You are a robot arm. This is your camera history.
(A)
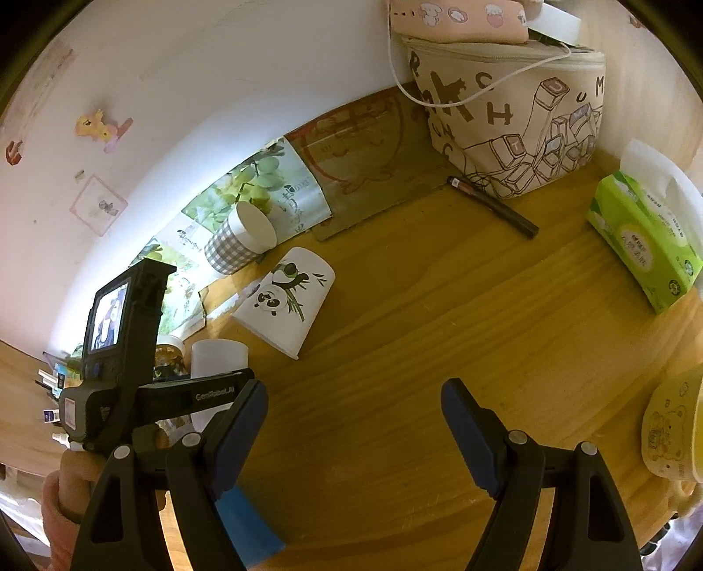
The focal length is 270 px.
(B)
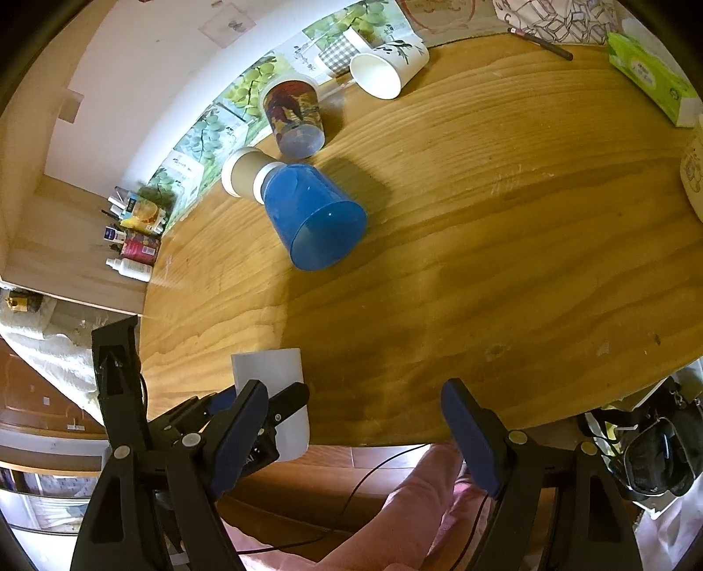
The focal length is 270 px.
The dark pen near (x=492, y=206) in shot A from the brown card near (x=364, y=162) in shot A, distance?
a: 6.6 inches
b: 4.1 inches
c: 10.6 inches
a
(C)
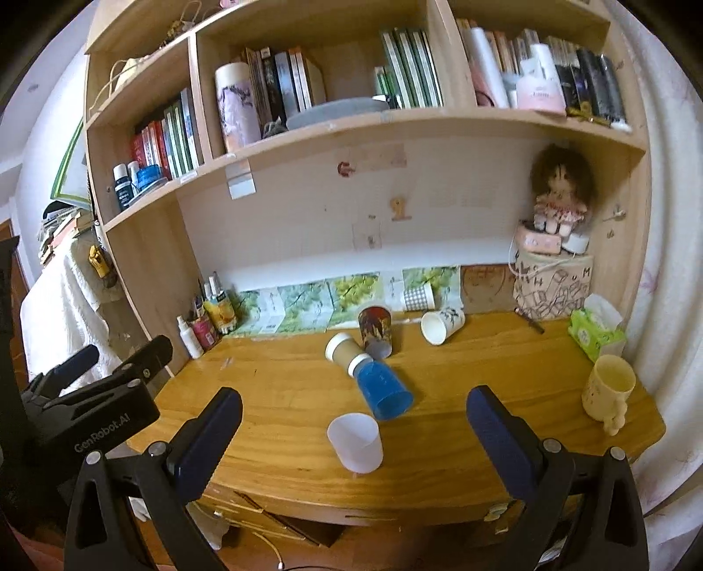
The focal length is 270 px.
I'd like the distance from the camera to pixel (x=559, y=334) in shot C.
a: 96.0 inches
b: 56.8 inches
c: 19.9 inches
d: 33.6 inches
c
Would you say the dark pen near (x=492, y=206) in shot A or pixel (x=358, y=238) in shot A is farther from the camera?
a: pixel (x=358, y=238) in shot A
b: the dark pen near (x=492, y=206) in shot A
a
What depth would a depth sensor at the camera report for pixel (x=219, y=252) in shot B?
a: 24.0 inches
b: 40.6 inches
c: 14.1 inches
c
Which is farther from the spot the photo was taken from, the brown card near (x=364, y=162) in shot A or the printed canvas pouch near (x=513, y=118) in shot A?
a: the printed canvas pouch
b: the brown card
b
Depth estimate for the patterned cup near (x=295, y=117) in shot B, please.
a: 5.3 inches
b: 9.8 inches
b
